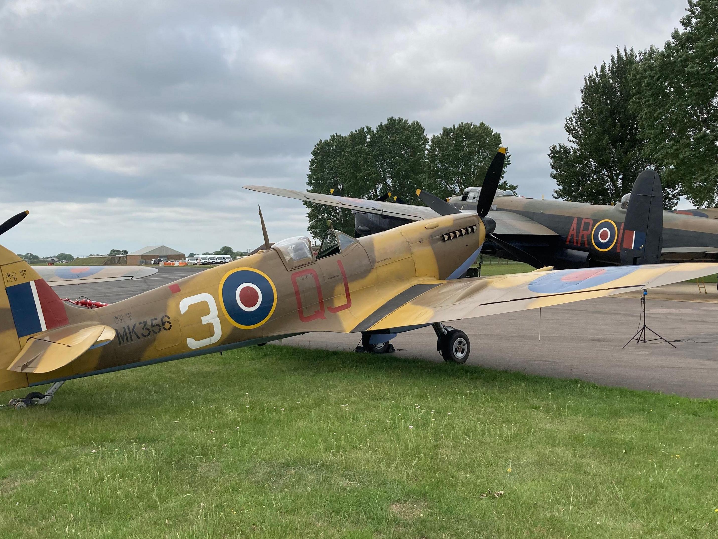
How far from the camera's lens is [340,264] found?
29.2ft

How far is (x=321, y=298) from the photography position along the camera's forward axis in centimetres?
857

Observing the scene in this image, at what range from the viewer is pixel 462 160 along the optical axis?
58.4m

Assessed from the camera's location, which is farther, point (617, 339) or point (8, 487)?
point (617, 339)

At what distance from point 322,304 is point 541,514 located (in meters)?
5.32

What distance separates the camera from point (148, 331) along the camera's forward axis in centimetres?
678

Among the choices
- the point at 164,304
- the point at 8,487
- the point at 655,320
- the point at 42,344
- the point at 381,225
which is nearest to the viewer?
the point at 8,487

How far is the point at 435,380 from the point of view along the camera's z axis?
7816mm

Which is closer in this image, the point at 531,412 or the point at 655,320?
the point at 531,412

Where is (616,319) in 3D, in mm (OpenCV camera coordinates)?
(6480, 1255, 14460)

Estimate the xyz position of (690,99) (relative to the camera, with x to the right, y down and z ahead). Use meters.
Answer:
(16.10, -8.28, 28.08)

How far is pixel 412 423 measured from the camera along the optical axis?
18.4 feet

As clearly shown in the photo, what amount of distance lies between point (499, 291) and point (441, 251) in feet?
6.75

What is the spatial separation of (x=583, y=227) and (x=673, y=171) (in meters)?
13.5

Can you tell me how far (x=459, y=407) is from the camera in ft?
20.6

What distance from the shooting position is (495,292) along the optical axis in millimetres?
8266

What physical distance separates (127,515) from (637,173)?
4340cm

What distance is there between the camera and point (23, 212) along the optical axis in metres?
15.8

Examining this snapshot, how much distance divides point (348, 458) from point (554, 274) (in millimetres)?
5288

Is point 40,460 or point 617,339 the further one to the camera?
point 617,339

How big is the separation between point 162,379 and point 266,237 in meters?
2.65

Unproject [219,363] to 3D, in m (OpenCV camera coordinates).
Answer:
(-2.33, 1.56, 9.24)

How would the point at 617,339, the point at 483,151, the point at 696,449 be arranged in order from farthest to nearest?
the point at 483,151, the point at 617,339, the point at 696,449
